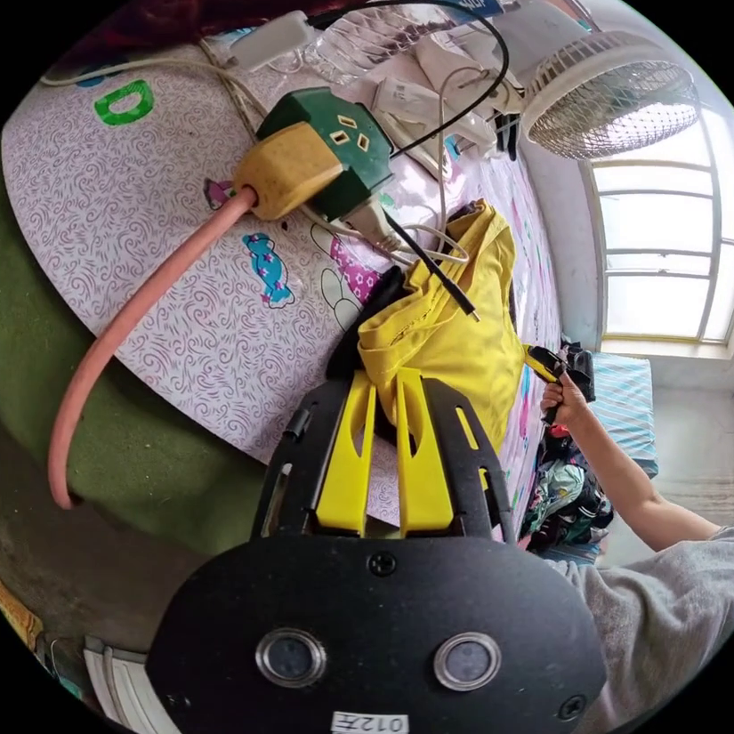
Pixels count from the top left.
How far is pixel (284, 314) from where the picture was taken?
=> Approx. 13 centimeters
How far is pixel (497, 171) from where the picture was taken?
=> Approx. 51 centimeters
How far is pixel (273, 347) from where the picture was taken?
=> Approx. 12 centimeters
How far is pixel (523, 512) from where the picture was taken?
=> Approx. 97 centimeters
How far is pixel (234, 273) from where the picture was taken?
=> Approx. 11 centimeters
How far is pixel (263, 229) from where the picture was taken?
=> Approx. 12 centimeters
